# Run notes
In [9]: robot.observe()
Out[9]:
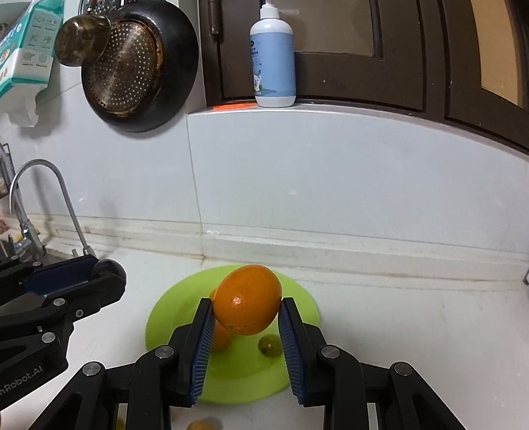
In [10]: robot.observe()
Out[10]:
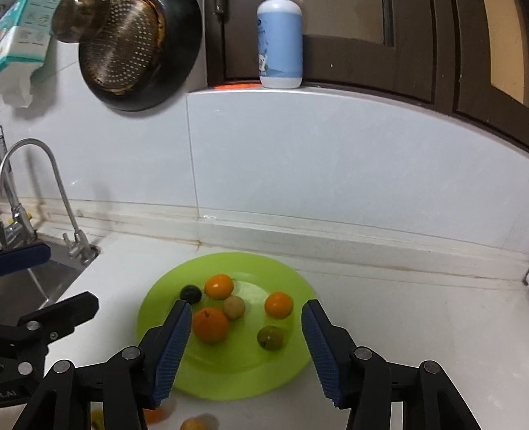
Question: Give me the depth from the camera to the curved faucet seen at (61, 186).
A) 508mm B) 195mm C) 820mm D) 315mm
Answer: D

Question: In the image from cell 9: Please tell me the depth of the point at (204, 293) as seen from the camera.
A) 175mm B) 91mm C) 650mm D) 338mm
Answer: D

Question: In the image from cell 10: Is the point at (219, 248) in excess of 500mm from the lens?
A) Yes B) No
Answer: B

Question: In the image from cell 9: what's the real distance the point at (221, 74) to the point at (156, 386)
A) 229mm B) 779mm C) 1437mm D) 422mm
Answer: D

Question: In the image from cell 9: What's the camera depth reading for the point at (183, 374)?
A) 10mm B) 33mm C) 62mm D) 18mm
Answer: C

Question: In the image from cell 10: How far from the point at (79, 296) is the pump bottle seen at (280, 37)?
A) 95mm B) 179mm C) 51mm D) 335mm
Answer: D

